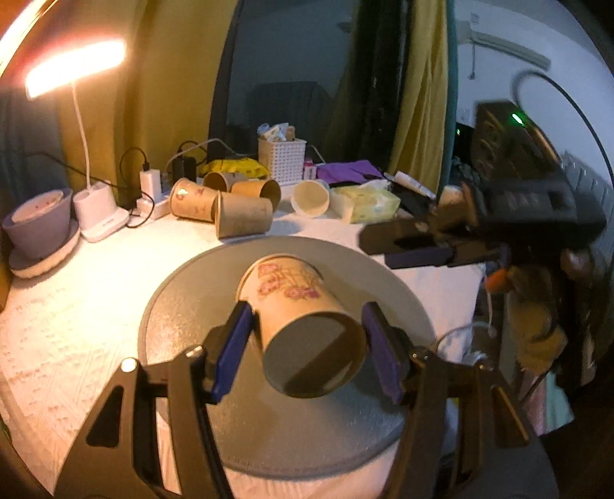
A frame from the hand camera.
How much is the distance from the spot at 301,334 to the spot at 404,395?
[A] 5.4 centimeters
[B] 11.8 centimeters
[A] 5.4 centimeters
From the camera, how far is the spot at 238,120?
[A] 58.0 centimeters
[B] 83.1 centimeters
[A] 58.0 centimeters
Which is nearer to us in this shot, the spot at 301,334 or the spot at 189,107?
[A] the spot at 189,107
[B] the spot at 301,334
[B] the spot at 301,334
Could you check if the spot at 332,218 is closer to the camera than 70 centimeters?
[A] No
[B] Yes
[B] Yes
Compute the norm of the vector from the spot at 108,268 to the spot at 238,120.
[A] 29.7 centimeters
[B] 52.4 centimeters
[B] 52.4 centimeters
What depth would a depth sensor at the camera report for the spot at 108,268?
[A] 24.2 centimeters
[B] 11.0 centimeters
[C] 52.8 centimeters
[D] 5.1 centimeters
[A] 24.2 centimeters
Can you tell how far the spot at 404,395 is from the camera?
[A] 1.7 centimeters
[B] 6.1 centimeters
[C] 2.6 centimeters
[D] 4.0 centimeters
[B] 6.1 centimeters
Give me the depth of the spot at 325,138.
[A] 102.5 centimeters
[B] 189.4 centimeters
[A] 102.5 centimeters
